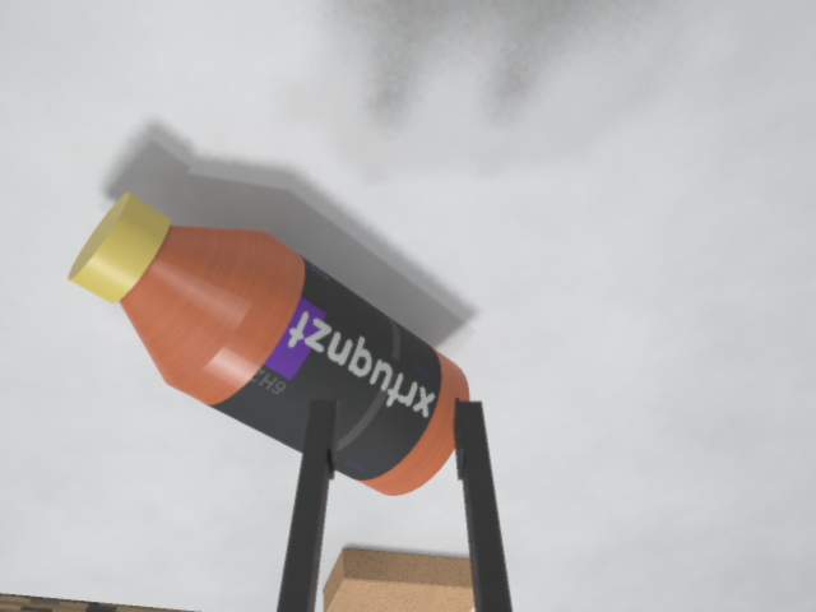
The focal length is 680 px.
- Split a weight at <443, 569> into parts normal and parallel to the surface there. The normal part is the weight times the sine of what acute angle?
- 0 deg.
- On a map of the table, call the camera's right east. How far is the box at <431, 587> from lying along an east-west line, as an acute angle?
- 19 deg.
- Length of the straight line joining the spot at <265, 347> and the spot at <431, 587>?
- 0.217 m.
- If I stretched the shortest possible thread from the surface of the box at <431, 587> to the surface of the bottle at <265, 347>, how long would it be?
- 0.105 m.
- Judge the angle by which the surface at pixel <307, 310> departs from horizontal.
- 63 deg.
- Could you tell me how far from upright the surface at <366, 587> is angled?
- 88 deg.
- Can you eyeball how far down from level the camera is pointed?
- 51 deg.
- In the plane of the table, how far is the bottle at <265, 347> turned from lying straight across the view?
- 45 deg.
